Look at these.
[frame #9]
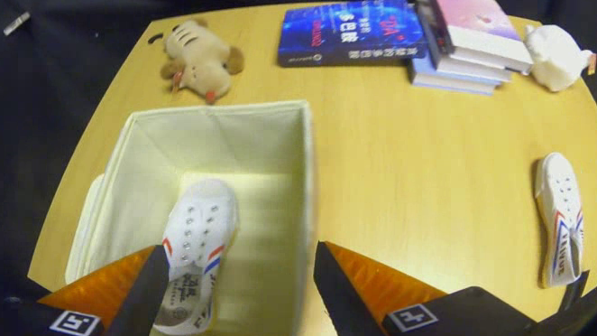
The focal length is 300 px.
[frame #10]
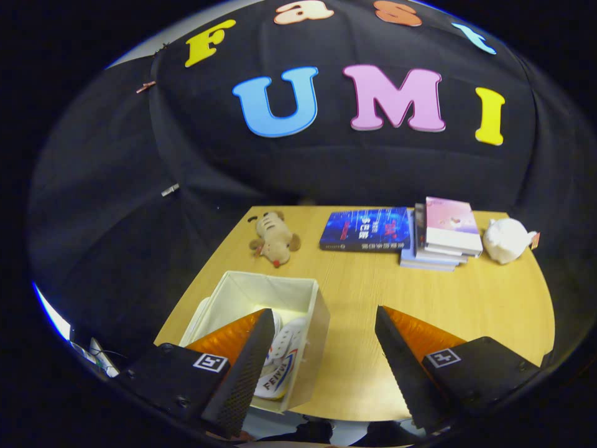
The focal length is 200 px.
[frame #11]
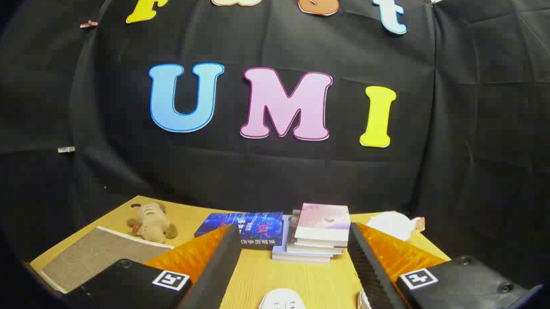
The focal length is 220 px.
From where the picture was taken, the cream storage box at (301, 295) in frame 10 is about 381 mm away.
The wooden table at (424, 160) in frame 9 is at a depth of 414 mm.
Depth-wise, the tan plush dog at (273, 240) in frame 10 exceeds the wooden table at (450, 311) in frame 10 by 307 mm.
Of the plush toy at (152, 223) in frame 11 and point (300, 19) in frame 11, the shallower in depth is the plush toy at (152, 223) in frame 11.
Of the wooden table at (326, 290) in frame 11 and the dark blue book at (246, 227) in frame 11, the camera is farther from the dark blue book.
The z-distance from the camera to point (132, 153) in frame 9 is 284 mm.
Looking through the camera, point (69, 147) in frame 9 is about 798 mm away.
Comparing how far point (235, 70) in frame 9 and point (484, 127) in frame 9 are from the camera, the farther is point (235, 70) in frame 9.
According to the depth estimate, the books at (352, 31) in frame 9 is 486 mm from the camera.
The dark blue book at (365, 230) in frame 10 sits 598 mm from the camera.
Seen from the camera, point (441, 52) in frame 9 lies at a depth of 431 mm.
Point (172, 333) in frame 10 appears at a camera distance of 463 mm.
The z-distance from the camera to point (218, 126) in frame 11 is 880 mm.
